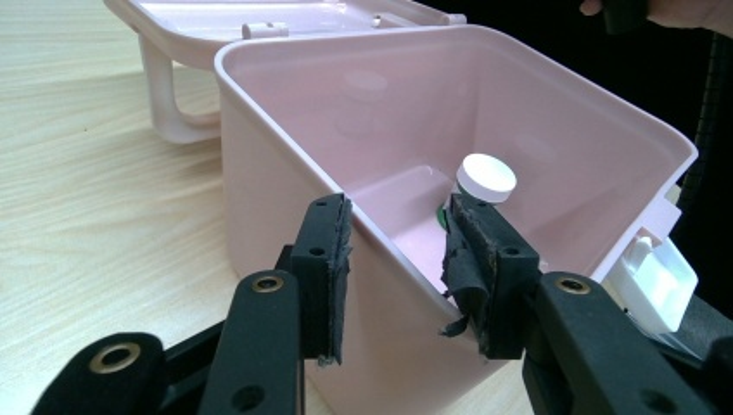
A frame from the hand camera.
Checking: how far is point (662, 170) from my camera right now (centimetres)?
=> 21.7
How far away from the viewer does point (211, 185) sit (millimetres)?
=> 269
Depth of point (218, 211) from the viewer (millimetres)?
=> 254
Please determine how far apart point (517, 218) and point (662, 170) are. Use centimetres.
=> 10.3
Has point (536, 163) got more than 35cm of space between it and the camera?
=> no
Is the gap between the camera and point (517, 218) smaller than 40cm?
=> yes
